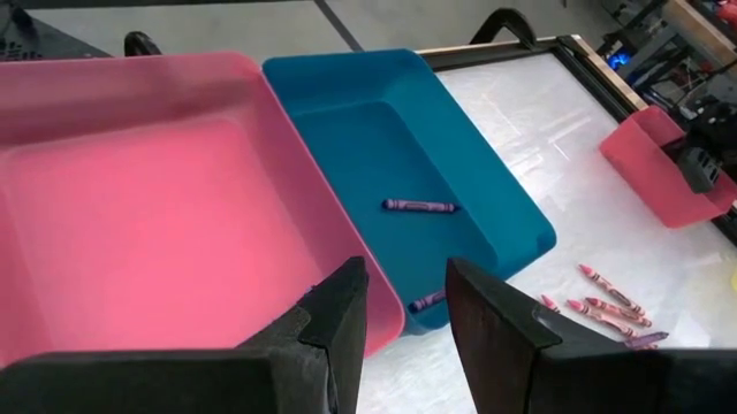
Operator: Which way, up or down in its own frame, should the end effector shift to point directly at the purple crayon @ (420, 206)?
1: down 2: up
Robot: 1
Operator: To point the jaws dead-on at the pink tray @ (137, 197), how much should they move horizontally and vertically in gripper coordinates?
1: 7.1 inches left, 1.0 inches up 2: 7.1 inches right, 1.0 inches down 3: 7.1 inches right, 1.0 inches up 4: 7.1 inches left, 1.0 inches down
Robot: 4
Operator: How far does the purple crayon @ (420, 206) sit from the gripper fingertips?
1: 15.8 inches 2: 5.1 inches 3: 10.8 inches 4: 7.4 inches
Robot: 3
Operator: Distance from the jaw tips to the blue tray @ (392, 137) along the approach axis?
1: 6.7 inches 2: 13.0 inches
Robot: 2
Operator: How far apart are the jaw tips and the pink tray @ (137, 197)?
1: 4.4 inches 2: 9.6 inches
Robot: 2
